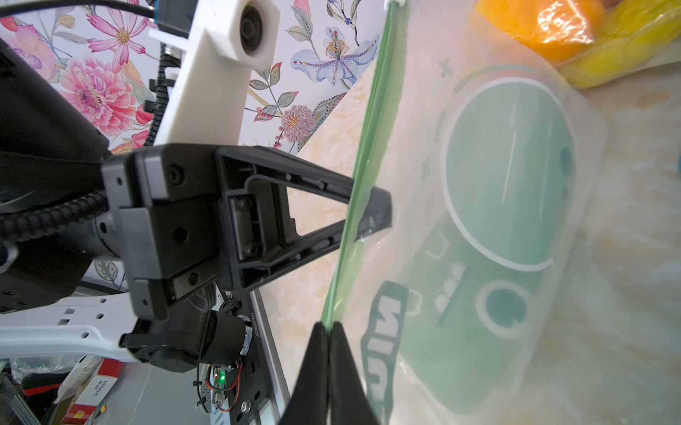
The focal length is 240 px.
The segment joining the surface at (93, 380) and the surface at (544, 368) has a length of 84.1 centimeters.
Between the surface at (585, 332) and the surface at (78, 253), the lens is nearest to the surface at (78, 253).
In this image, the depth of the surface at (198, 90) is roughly 10.4 centimeters.
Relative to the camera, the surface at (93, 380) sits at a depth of 54.8 centimeters.
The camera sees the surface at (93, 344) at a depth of 25.3 centimeters.
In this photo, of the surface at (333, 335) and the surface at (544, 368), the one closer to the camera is the surface at (333, 335).
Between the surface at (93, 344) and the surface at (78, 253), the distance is 20.2 centimeters.
